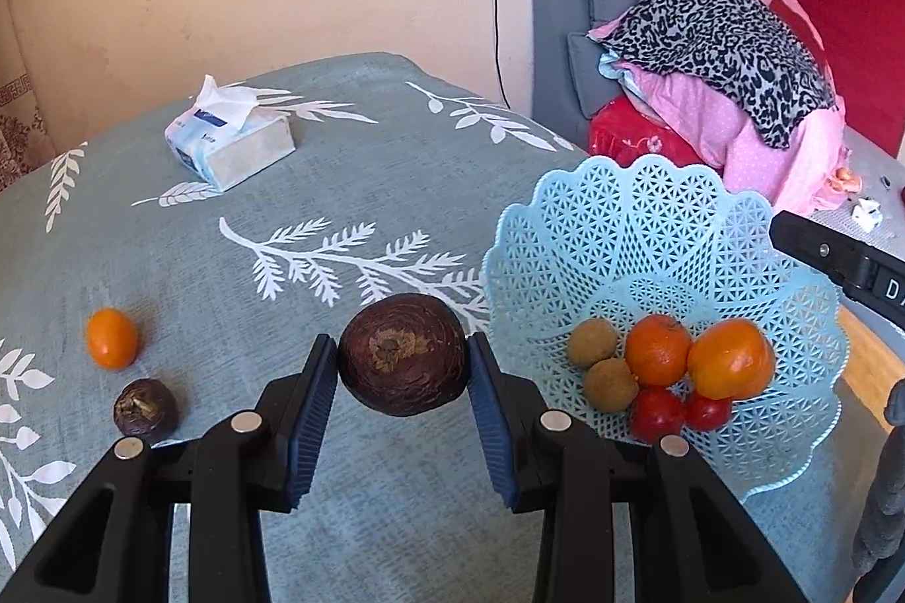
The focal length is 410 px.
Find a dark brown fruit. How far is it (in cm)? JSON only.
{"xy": [403, 363], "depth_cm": 11.3}
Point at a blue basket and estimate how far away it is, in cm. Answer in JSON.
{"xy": [637, 228], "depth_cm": 24.0}
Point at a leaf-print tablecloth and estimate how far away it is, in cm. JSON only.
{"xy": [207, 281], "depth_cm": 26.9}
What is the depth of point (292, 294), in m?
0.255
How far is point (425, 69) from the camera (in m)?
1.306
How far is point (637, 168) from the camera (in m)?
0.235
